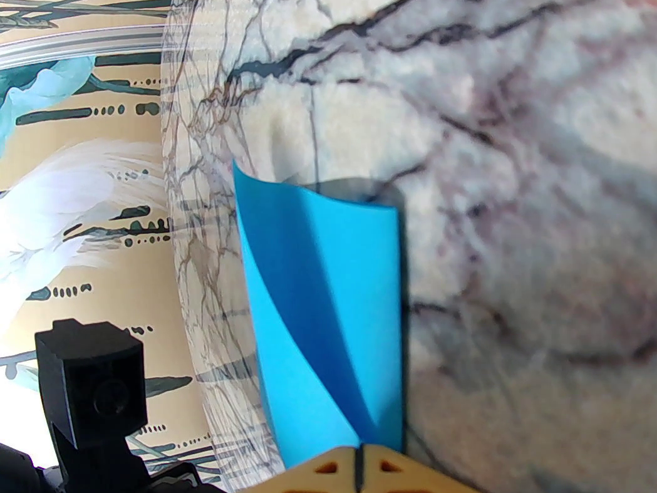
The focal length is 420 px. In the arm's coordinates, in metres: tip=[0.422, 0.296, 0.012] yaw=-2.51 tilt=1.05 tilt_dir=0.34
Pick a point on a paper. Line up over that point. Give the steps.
Paper: at (321, 262)
Where the gripper would land: (376, 430)
Gap right in the image ≈ -0.020 m
Gap up in the image ≈ 0.037 m
Image right, in the arm's axes = (cos(yaw), sin(yaw)) = (cos(-2.51), sin(-2.51)) = (-0.807, -0.590)
Image up, in the arm's axes = (-sin(yaw), cos(yaw)) = (0.590, -0.807)
Move = gap right · image right + gap up · image up = -0.020 · (-0.807, -0.590) + 0.037 · (0.590, -0.807) = (0.038, -0.018) m
New position = tip + move = (0.422, 0.296) + (0.038, -0.018) = (0.460, 0.278) m
Distance to move = √(0.038² + (-0.018)²) = 0.042 m
Lined up already (within 0.02 m)? 0.042 ≥ 0.02, so no
